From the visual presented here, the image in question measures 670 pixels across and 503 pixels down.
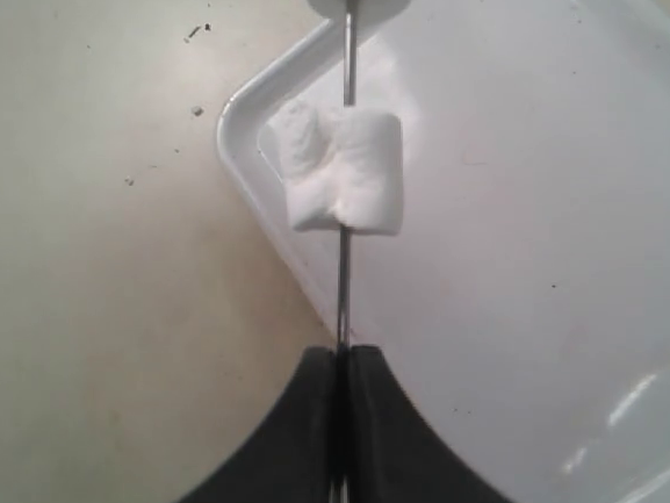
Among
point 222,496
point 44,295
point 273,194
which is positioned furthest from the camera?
point 44,295

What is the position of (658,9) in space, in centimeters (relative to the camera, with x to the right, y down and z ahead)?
(13.8, -10.3, 24.1)

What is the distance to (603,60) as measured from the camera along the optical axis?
248 millimetres

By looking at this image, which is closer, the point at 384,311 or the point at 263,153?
the point at 384,311

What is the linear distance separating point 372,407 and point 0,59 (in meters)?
0.370

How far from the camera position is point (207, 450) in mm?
266

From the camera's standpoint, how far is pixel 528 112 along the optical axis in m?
0.253

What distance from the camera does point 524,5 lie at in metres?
0.264

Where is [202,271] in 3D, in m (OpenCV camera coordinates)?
(-0.066, 0.010, 0.286)

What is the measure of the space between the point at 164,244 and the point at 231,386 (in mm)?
81

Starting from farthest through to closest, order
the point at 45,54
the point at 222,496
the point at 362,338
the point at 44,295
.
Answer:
the point at 45,54
the point at 44,295
the point at 362,338
the point at 222,496

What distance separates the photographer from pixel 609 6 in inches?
9.85

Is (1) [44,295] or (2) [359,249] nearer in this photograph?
(2) [359,249]

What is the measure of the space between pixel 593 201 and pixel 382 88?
110 millimetres

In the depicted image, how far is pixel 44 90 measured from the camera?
0.342 m

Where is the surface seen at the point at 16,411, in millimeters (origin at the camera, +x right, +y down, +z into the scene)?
(-162, 81, 299)

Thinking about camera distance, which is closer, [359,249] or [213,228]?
[359,249]

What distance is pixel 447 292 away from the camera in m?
0.247

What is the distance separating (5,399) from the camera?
0.303 meters

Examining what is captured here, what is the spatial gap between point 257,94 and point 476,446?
19.4 centimetres

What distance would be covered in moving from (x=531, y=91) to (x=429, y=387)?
138 mm

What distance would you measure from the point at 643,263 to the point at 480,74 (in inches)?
4.29

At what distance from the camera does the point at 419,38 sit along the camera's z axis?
276mm
